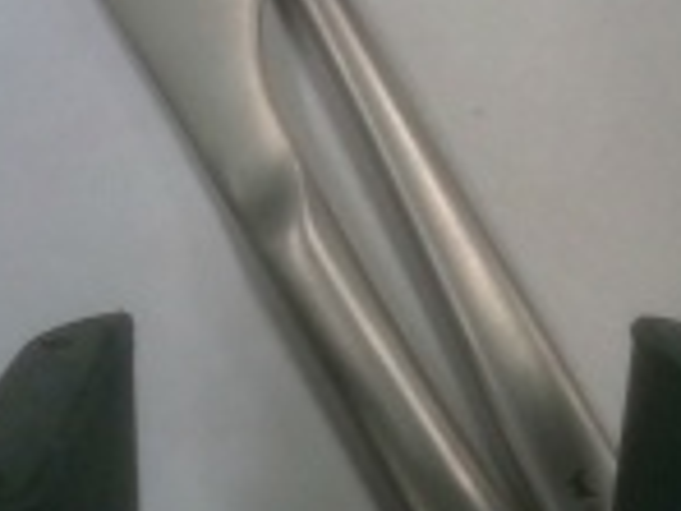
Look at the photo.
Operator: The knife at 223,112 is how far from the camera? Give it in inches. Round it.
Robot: about 5 in
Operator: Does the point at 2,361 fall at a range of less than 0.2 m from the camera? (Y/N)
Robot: Y
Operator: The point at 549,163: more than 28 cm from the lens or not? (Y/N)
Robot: N
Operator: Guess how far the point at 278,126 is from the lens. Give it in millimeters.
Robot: about 132 mm
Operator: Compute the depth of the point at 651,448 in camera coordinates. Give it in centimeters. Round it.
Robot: about 9 cm
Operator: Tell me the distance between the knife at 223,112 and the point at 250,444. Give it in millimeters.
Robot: about 44 mm
